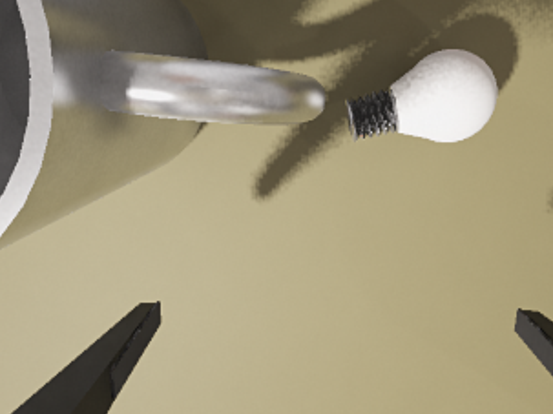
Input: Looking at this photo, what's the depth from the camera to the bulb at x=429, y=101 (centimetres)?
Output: 12.2
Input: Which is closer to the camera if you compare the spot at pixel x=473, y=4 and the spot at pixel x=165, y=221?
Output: spot at pixel x=473, y=4
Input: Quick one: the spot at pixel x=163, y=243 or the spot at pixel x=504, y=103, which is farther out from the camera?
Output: spot at pixel x=163, y=243
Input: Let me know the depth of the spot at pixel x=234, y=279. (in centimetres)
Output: 16.7
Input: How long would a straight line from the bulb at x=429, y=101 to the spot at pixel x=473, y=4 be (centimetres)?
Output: 4.2
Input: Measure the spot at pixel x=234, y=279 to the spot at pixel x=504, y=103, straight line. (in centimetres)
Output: 11.1
